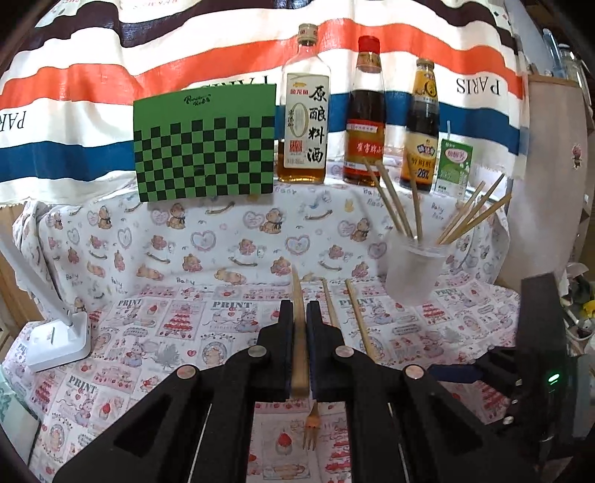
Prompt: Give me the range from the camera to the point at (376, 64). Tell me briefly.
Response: I'd estimate 9.7in.

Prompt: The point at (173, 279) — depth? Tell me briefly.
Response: I'd say 12.4in.

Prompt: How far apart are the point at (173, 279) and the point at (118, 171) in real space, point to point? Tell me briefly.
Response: roughly 7.9in

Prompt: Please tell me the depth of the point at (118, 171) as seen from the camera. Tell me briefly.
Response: 10.6in, roughly.

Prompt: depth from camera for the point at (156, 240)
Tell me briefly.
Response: It's about 11.1in away.

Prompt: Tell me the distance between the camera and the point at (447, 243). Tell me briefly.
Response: Approximately 10.0in.

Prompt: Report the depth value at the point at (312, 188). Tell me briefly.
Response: It's 11.6in away.

